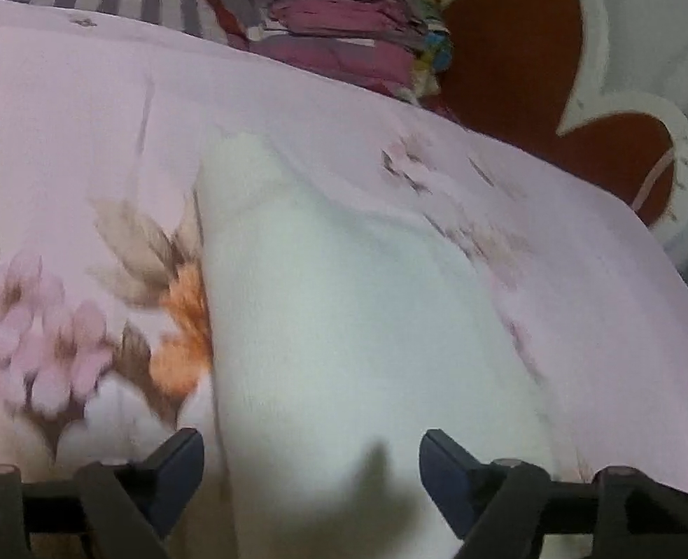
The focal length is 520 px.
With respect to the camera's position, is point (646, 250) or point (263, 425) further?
point (646, 250)

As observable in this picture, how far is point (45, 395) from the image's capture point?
0.170 m

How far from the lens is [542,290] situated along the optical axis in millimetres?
454

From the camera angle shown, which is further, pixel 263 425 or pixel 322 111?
pixel 322 111

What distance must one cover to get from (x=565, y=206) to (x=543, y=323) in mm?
296

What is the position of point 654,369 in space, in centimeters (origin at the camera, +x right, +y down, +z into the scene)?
(34.6, 9.3, 49.8)

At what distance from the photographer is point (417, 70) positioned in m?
1.356

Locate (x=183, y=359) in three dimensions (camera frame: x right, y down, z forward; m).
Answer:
(-0.069, 0.034, 0.215)

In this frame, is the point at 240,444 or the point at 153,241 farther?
the point at 153,241

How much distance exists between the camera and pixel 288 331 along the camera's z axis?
20.6 cm

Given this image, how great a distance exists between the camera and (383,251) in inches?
10.95

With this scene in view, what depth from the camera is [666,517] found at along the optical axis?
7.4cm

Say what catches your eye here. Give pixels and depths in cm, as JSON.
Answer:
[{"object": "white garment", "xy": [327, 289], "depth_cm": 22.1}, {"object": "headboard", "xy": [523, 45], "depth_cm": 126.6}]

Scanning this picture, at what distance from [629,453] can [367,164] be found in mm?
328

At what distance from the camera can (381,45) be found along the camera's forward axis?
4.088ft

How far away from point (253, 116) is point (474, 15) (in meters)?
1.327

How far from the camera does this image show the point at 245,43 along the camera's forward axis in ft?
3.736

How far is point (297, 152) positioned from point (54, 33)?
0.212 meters
